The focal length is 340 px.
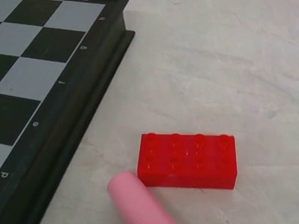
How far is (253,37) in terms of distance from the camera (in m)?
0.33

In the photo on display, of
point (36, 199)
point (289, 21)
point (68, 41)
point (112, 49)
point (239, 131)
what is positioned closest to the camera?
point (36, 199)

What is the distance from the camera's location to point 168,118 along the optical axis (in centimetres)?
26.8

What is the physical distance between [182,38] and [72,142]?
15.6 centimetres

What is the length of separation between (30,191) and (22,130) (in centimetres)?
3.9

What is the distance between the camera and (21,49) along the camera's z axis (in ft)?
0.91

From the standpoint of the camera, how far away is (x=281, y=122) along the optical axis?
0.26 m

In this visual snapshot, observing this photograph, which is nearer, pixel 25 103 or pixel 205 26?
pixel 25 103

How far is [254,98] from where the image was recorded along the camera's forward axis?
0.908 feet

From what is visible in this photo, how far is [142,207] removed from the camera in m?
0.20

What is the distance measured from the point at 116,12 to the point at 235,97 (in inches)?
4.96

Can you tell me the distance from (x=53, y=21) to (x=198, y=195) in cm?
19.2

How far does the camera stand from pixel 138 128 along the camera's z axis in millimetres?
264

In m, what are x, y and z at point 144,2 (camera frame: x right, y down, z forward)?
(-0.005, -0.120, 0.386)

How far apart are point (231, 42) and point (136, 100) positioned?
0.11 meters

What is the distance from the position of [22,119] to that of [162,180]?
100 mm

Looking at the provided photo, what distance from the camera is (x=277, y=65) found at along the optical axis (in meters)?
0.30

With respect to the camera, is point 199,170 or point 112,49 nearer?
point 199,170

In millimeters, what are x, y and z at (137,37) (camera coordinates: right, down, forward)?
(-11, -72, 343)

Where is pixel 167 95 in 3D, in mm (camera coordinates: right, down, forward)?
(15, -13, 286)

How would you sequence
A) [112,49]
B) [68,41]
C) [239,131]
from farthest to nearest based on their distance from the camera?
[112,49]
[68,41]
[239,131]

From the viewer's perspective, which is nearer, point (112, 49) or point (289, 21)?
point (112, 49)

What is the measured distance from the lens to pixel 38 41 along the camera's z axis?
0.923 feet
